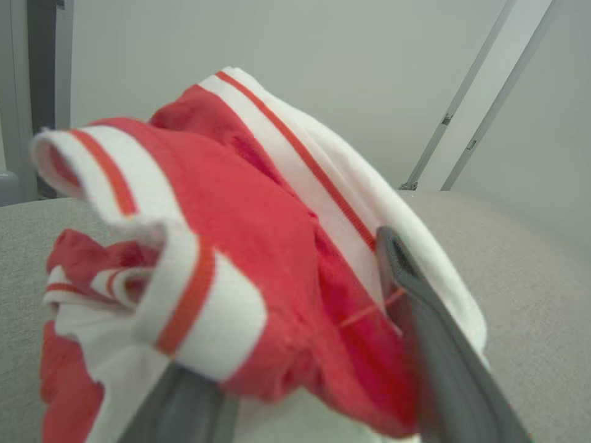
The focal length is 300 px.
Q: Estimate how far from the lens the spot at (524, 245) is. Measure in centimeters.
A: 51 cm
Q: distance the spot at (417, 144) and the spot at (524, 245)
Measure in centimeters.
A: 65 cm
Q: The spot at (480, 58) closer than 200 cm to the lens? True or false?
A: true
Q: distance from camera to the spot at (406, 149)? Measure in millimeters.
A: 1054 mm
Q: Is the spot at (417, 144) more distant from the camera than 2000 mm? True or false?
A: false
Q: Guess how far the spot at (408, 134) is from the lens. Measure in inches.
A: 39 in
